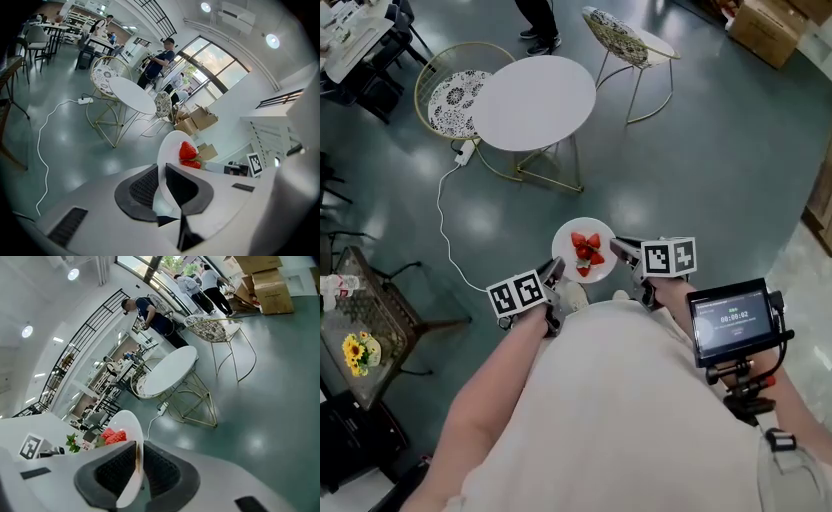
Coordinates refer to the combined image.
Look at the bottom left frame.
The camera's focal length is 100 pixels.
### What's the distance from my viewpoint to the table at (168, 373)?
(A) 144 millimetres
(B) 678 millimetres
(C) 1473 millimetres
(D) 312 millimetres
(B)

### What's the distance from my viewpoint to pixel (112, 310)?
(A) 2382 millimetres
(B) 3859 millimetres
(B)

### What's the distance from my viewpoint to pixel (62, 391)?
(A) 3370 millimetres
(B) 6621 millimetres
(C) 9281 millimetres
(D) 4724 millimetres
(A)

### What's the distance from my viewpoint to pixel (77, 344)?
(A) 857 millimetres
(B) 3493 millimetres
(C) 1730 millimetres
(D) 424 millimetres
(B)

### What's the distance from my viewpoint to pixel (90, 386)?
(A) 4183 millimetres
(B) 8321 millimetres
(A)

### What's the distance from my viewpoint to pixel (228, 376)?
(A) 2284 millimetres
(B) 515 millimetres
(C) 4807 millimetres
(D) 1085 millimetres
(D)

